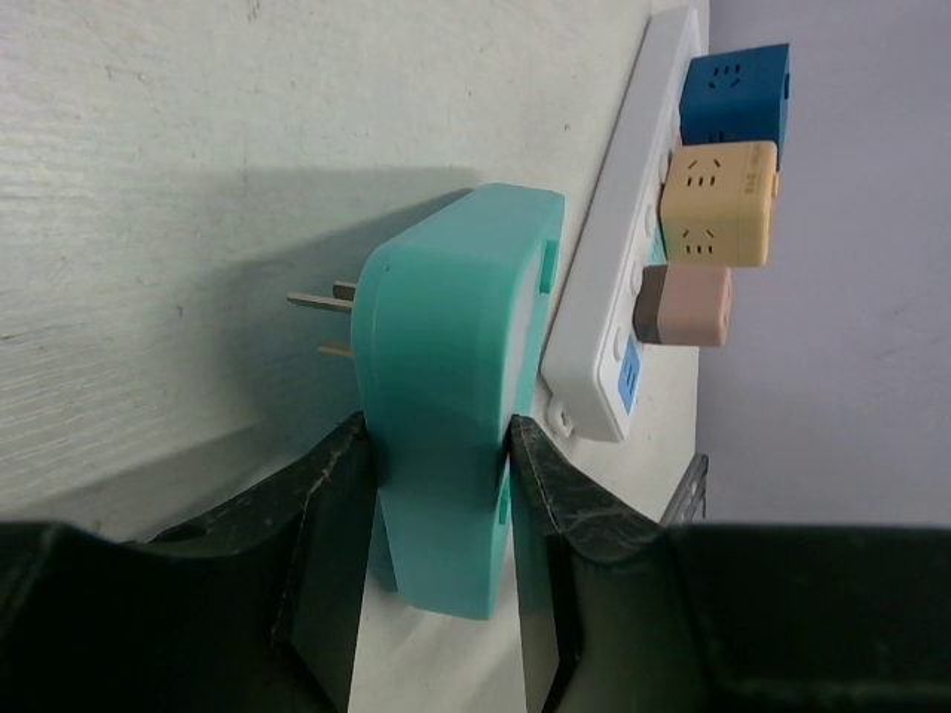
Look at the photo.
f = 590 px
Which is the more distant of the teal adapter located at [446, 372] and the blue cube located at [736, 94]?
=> The blue cube, I'd say.
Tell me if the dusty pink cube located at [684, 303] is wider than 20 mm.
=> Yes.
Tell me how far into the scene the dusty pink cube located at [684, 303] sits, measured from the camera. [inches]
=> 12.2 in.
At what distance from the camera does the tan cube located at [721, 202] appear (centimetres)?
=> The camera is 33.2 cm from the tan cube located at [721, 202].
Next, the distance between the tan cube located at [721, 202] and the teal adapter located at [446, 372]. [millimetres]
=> About 282 mm, straight-line.
